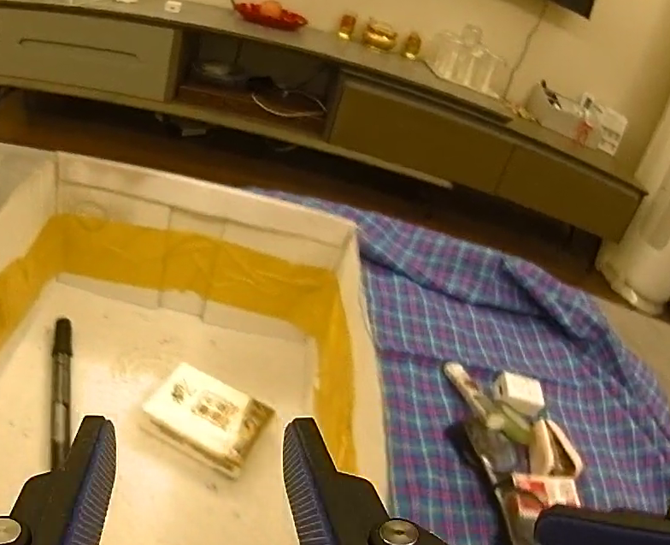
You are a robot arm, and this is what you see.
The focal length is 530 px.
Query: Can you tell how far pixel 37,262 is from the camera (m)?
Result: 0.335 meters
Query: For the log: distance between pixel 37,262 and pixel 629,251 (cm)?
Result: 198.7 centimeters
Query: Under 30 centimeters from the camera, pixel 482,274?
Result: Nope
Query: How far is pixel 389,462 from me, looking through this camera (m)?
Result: 0.371 meters
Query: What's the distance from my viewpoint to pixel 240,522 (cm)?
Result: 29.1 centimeters
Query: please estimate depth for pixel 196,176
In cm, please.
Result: 152.4 centimeters
